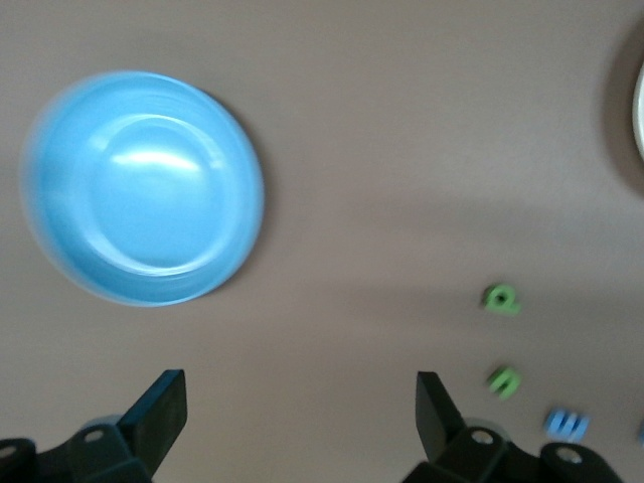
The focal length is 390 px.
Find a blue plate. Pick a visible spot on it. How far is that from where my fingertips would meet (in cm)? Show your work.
Where the fingertips would meet: pixel (300, 393), depth ≈ 16.4 cm
Blue plate: pixel (144, 188), depth ≈ 35.1 cm
Ahead = object depth − fingertip depth = 35.1 − 16.4 = 18.7 cm
Right of the fingertips ≈ -15.3 cm
Down from the fingertips ≈ -11.4 cm
Total distance = √(ahead² + right² + down²) = √(18.7² + (-15.3)² + (-11.4)²) = 26.7 cm
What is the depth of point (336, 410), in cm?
39.9
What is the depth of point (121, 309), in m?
0.381
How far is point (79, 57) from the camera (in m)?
0.339
